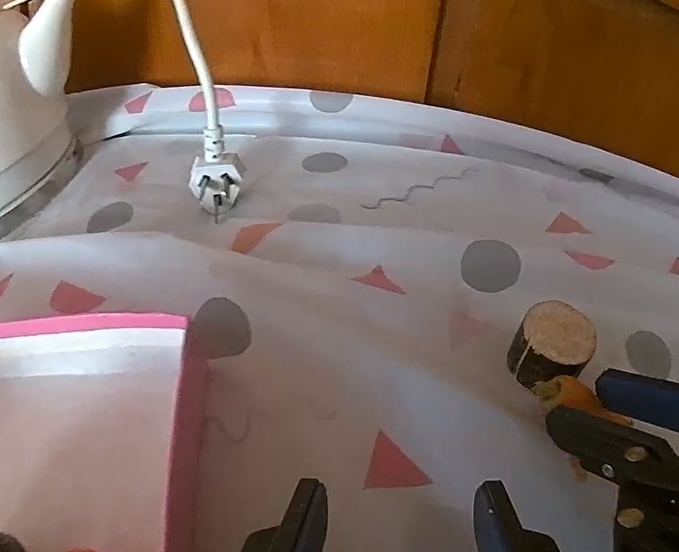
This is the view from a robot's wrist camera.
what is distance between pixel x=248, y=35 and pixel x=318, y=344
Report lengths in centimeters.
around 27.0 cm
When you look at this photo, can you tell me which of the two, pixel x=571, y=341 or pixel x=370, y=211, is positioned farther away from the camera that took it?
pixel x=370, y=211
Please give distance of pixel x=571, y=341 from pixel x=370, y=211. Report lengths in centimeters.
around 13.9 cm
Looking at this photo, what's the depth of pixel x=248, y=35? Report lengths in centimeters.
around 33.3 cm
